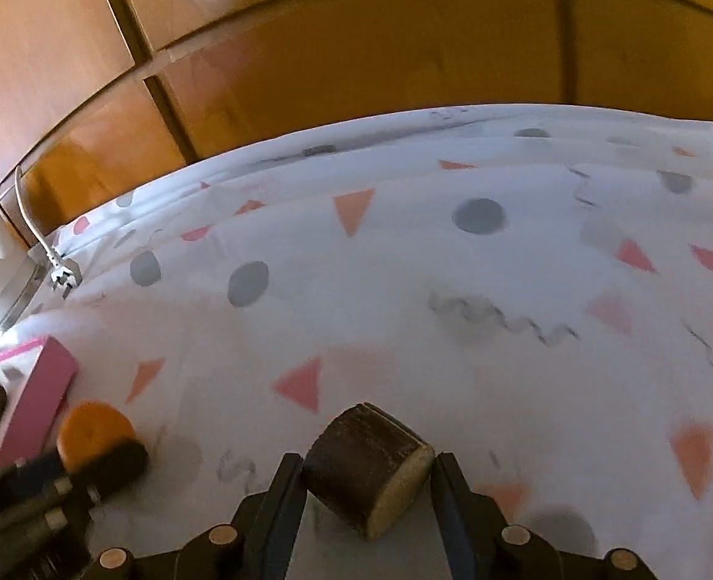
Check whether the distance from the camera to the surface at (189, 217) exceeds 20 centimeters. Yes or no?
yes
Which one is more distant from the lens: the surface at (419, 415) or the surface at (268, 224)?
Between the surface at (419, 415) and the surface at (268, 224), the greater distance from the camera belongs to the surface at (268, 224).
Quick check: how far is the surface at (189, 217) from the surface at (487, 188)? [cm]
distance from the surface at (189, 217) to the surface at (487, 188) is roughly 24.8 centimeters
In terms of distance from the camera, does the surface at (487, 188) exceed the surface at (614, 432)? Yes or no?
yes
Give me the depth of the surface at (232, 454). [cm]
Judging by eye, the surface at (232, 454) is 14.0 centimeters from the camera.
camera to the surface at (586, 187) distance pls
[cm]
The surface at (586, 187) lies at roughly 18.5 centimeters from the camera.
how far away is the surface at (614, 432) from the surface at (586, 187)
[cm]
The distance of the surface at (586, 187) from the surface at (614, 432) is about 14.2 centimeters.
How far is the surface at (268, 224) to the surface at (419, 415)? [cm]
Measured point to point, the surface at (268, 224) and the surface at (419, 415) are 15.0 centimeters apart.
